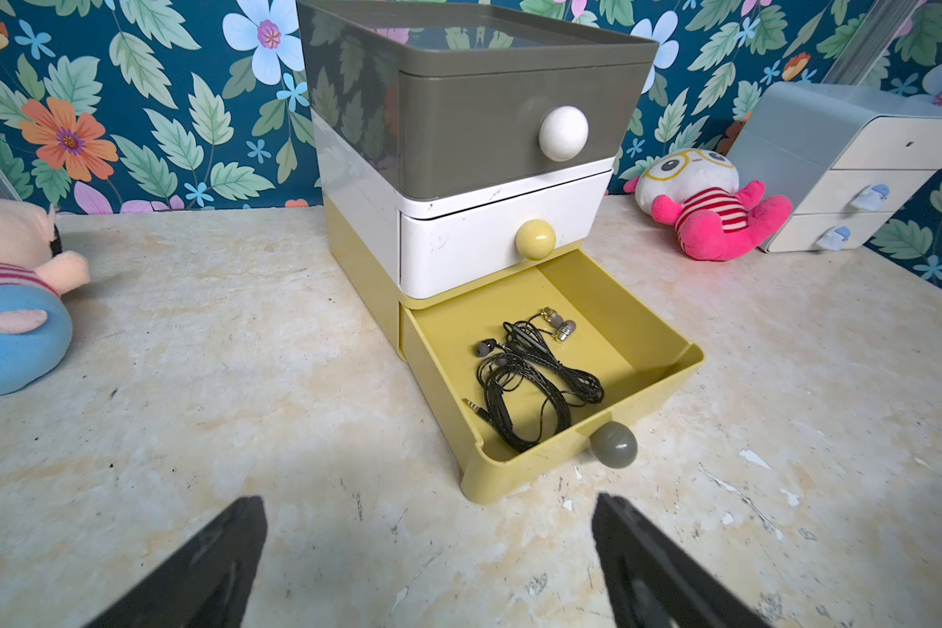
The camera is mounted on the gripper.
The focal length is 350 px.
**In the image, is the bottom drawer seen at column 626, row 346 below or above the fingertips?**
Above

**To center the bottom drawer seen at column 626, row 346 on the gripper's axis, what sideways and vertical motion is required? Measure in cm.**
17.5cm right; 8.3cm down

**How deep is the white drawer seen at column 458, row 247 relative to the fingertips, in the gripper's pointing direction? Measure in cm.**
17.6cm

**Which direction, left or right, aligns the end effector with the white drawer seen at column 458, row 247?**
Right

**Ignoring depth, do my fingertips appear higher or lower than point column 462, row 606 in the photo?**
Higher

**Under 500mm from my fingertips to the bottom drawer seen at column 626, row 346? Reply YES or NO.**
YES

